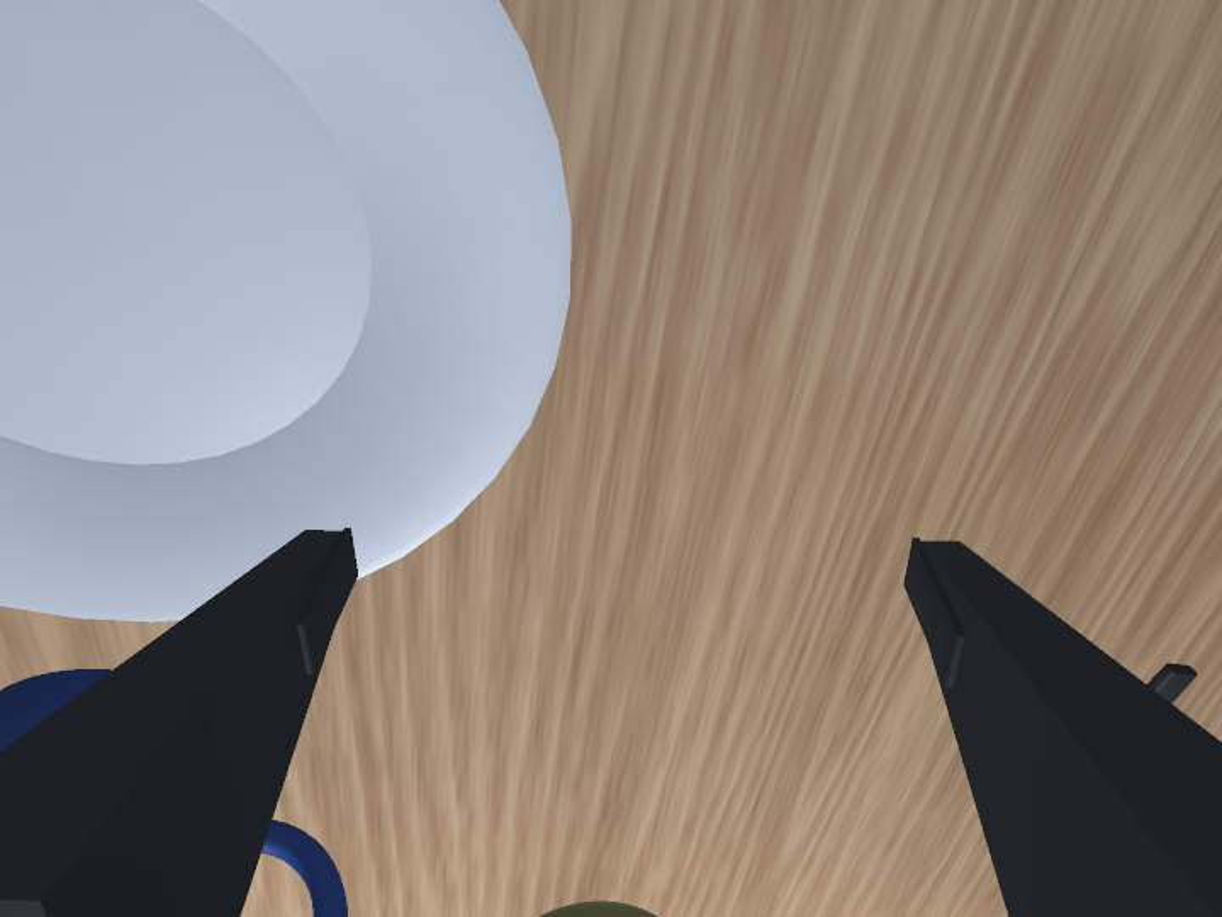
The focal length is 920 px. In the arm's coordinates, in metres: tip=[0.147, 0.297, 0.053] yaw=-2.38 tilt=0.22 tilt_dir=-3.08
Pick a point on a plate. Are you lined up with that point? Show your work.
Plate: at (262, 284)
Spot straight below the gripper: (565, 274)
Gap right in the image ≈ -0.064 m
Gap up in the image ≈ -0.002 m
Image right, in the arm's axes = (cos(yaw), sin(yaw)) = (cos(-2.38), sin(-2.38)) = (-0.724, -0.690)
Image up, in the arm's axes = (-sin(yaw), cos(yaw)) = (0.690, -0.724)
Move = gap right × image right + gap up × image up = -0.064 × (-0.724, -0.690) + (-0.002) × (0.690, -0.724) = (0.045, 0.046) m
Target = tip + move = (0.147, 0.297) + (0.045, 0.046) = (0.192, 0.343) m
Length of the move = √(0.045² + 0.046²) = 0.064 m
Lined up (within 0.02 m)? 0.064 ≥ 0.02, so no
